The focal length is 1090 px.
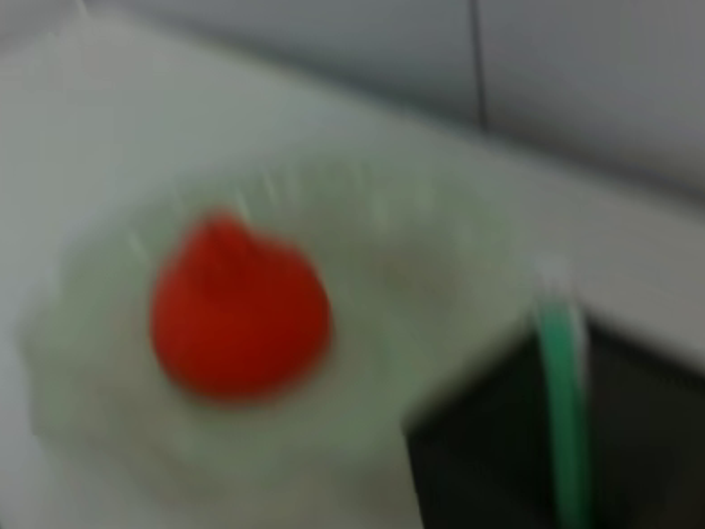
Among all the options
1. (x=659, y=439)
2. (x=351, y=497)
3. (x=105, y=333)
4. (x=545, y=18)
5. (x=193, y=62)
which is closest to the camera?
(x=659, y=439)

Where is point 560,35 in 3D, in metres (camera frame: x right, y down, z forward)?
(0.108, -0.120, 0.582)

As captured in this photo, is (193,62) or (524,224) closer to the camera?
(524,224)

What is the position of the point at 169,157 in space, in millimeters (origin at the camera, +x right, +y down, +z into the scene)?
(-107, -63, 635)

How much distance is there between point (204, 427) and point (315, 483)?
5.9 cm

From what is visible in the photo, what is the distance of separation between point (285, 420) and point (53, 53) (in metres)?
0.428

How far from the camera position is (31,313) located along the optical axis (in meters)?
0.541

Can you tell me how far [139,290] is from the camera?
511 millimetres

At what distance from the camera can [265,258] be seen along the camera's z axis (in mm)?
461

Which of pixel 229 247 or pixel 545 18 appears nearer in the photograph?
pixel 229 247

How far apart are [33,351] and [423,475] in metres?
0.256

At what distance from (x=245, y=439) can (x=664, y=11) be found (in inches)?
11.05

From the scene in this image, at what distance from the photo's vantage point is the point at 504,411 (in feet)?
1.075

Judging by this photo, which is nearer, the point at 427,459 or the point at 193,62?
the point at 427,459

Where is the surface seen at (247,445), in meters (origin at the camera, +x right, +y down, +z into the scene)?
(-0.043, 0.075, 0.446)

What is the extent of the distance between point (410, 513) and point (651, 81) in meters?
0.268

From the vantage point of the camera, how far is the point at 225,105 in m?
0.675

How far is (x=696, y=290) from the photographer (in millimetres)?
480

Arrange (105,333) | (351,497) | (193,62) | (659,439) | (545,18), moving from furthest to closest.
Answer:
(193,62), (545,18), (105,333), (351,497), (659,439)

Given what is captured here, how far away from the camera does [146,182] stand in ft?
2.032

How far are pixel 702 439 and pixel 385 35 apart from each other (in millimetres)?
427

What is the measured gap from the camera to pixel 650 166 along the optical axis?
1.906 ft

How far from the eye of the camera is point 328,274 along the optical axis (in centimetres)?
51.9
